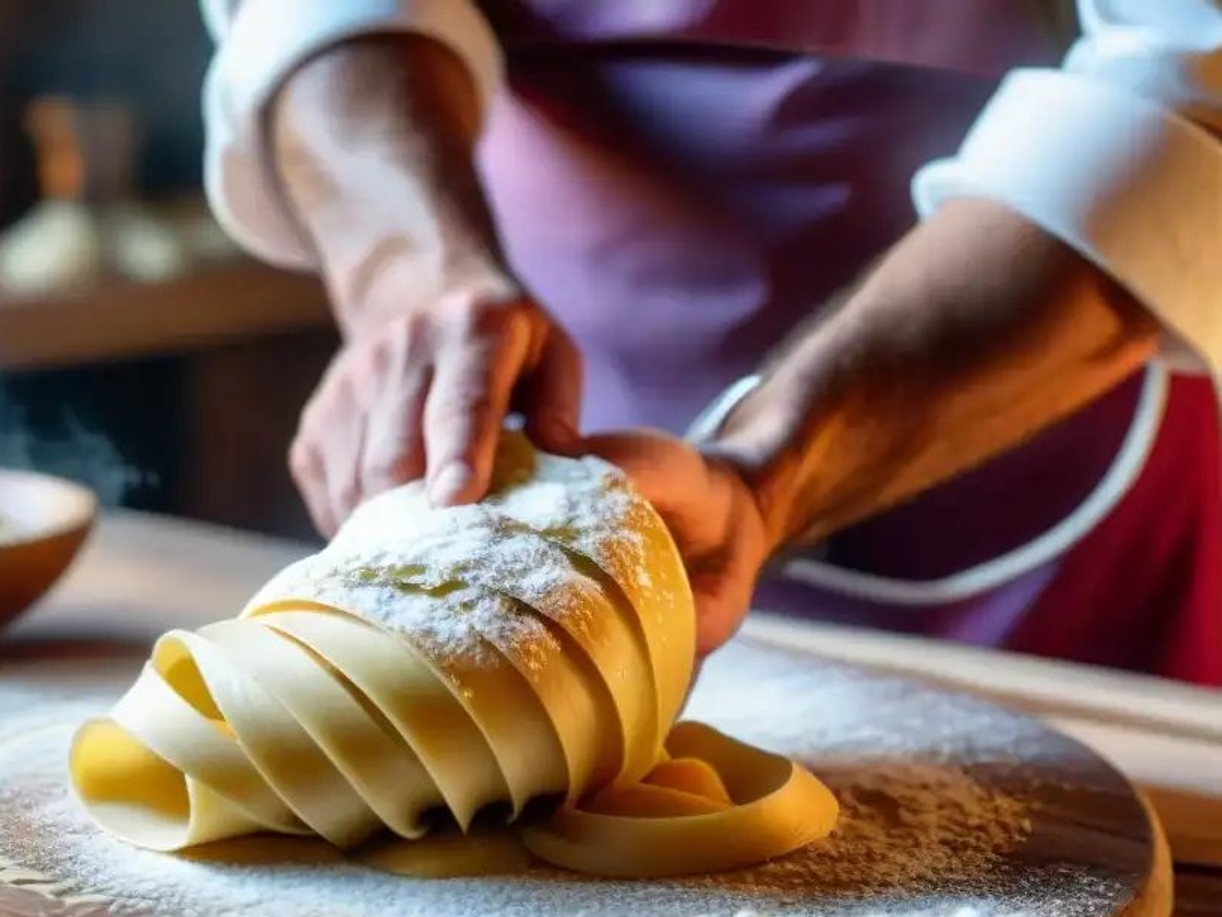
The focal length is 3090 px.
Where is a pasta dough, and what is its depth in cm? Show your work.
Position in the image: (453, 692)
Edge pixels: (77, 734), (803, 771)
Apparent size = sqrt((803 - 77)**2 + (771 - 734)**2) = 727 px
True size ~ 22.7 cm
Distance from the camera = focal length * true size / apparent size = 3090 * 22.7 / 727 = 96.5 cm
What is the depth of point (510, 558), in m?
0.977
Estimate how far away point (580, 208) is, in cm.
135.3
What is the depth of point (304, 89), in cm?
127.3
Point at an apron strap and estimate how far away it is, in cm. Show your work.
Position in the image: (1001, 564)
Edge pixels: (783, 568), (1131, 490)
Apparent size = sqrt((1131 - 783)**2 + (568 - 490)**2) = 357 px
True size ~ 15.3 cm
Distance from the camera = focal length * true size / apparent size = 3090 * 15.3 / 357 = 132.4 cm
